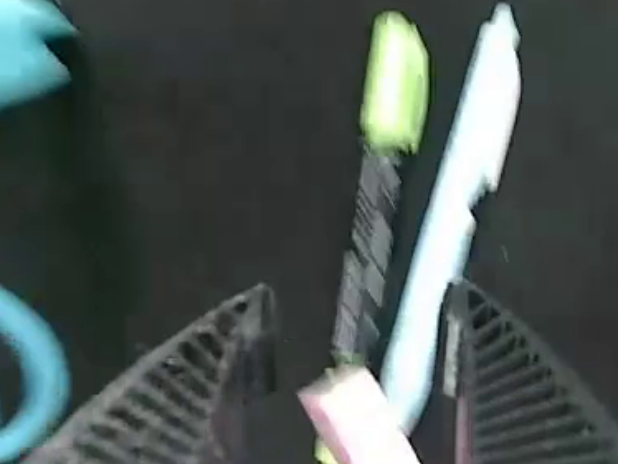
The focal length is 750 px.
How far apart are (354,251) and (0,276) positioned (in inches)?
4.07

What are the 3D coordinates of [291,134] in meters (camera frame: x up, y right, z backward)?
(0.031, -0.005, -0.235)

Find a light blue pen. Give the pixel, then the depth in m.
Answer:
(463,200), 0.234 m

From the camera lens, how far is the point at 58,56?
236mm

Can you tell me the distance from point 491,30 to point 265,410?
5.64 inches

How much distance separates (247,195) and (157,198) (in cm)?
2.7

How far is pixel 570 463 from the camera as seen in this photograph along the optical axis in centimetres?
8.9

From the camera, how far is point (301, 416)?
0.714ft

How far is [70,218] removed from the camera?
22.5 centimetres

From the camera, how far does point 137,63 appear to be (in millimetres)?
237

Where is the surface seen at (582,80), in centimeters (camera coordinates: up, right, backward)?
(5.1, 9.1, -24.7)

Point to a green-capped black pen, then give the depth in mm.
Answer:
(377, 184), 234 mm

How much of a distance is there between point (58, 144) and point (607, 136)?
17.5 cm

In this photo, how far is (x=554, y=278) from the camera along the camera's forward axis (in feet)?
0.76

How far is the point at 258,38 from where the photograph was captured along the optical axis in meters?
0.24

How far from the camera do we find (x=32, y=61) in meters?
0.23
